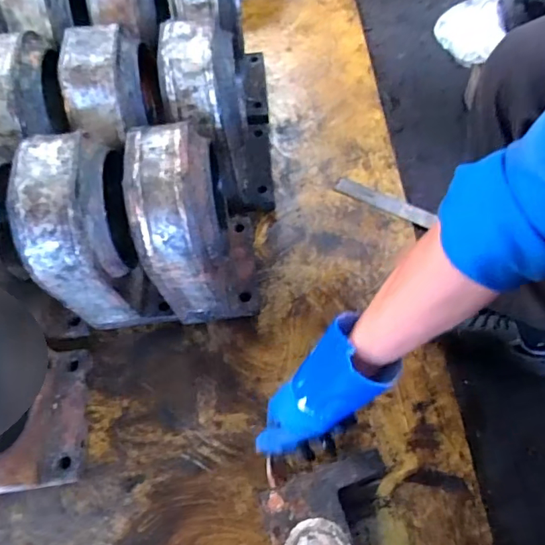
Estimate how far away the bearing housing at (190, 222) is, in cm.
75.0
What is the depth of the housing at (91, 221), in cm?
73.3
